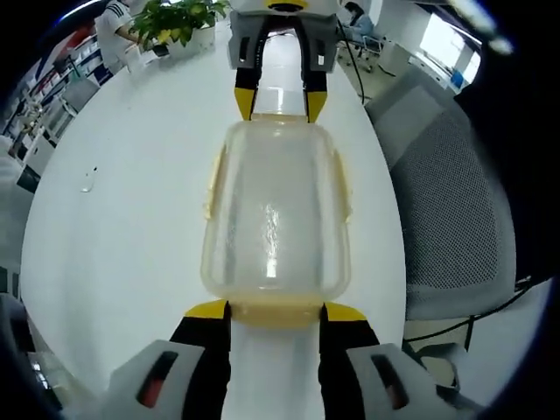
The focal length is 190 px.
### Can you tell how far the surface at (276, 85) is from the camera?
I'd estimate 34.5 centimetres.

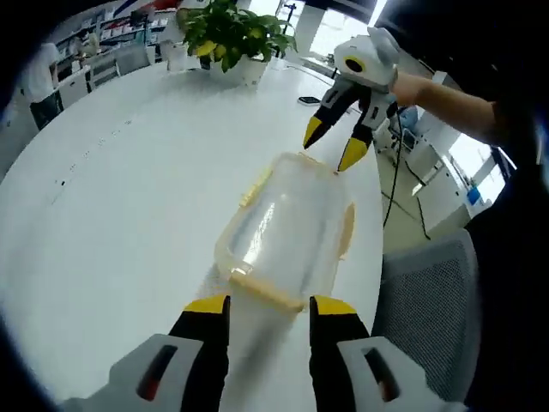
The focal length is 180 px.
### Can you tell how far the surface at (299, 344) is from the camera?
I'd estimate 17.2 centimetres.

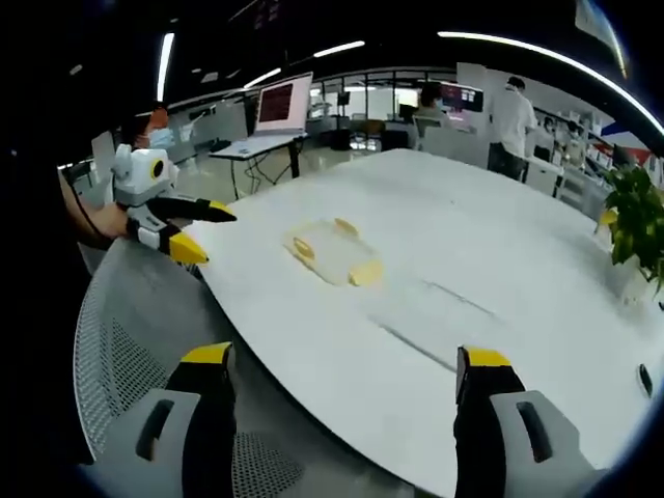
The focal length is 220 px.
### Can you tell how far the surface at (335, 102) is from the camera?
I'd estimate 445.0 centimetres.

